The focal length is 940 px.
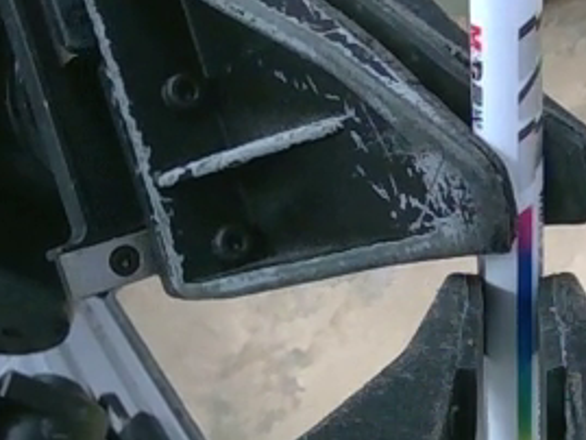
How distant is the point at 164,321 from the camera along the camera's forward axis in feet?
2.410

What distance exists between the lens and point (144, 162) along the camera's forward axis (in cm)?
17.8

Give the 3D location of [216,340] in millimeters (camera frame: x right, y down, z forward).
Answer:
(-48, 83, 679)

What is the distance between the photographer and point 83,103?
0.196 m

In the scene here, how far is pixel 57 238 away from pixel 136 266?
117 millimetres

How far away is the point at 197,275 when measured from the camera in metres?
0.180

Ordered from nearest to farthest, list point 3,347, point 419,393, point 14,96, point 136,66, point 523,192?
point 419,393 < point 523,192 < point 136,66 < point 14,96 < point 3,347

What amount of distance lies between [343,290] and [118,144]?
0.430 m

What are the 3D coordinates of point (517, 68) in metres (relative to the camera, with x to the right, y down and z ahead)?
(0.030, -0.021, 0.125)

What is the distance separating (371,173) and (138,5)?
2.42 inches

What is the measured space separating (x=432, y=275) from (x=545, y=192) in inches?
17.38

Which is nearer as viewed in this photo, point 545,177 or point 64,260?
point 545,177

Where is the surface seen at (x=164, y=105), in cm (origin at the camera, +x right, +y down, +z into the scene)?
(-2.2, -2.1, 18.0)

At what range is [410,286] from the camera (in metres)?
0.579

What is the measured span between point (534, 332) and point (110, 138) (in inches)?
4.13

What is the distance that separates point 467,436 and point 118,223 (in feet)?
0.402

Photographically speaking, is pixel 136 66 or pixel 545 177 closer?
pixel 545 177

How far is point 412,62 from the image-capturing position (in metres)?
0.151

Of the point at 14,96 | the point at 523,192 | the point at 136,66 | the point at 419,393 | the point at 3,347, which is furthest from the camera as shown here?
the point at 3,347

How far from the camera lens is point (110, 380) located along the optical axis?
723 millimetres

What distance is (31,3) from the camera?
194mm

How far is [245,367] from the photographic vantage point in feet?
2.109
